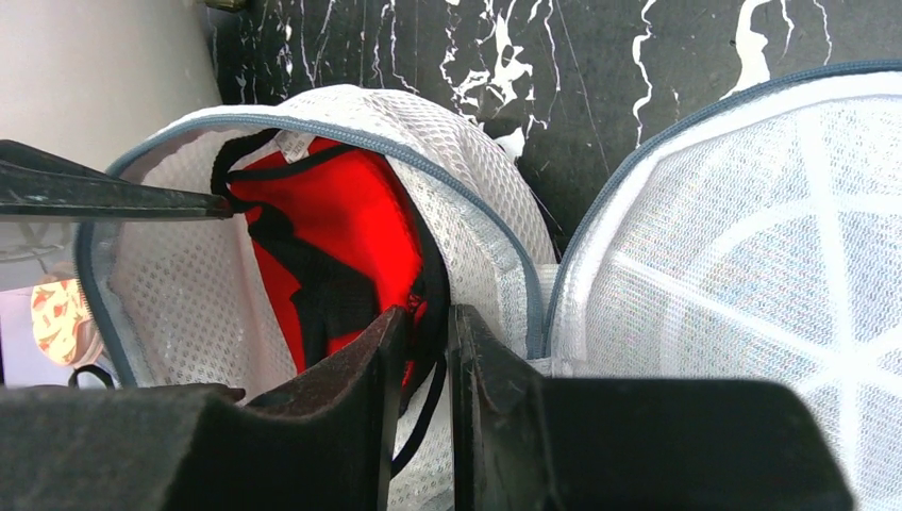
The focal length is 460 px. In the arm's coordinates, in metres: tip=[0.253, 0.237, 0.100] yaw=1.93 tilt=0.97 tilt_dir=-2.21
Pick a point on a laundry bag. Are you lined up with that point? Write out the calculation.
Laundry bag: at (177, 286)
Going straight down, the gripper lands at: (432, 311)
Error right in the picture ~ -0.091 m
Error up in the picture ~ 0.004 m
Picture right, in the arm's axes = (cos(yaw), sin(yaw)) = (cos(1.93), sin(1.93)) = (-0.352, 0.936)
Picture up, in the arm's axes = (-sin(yaw), cos(yaw)) = (-0.936, -0.352)
Move = error right * picture right + error up * picture up = -0.091 * (-0.352, 0.936) + 0.004 * (-0.936, -0.352) = (0.028, -0.087) m
Target = tip + move = (0.253, 0.237) + (0.028, -0.087) = (0.281, 0.150) m
Distance to move = sqrt(0.028**2 + (-0.087)**2) = 0.091 m
Lined up (within 0.02 m)? 0.091 >= 0.02, so no
